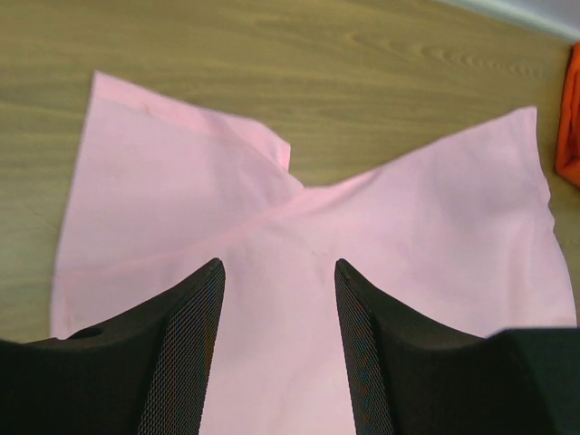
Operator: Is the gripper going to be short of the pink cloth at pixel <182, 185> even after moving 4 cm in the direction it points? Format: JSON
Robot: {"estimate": true}
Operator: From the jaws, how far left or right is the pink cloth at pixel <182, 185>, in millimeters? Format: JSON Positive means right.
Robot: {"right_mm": -72}
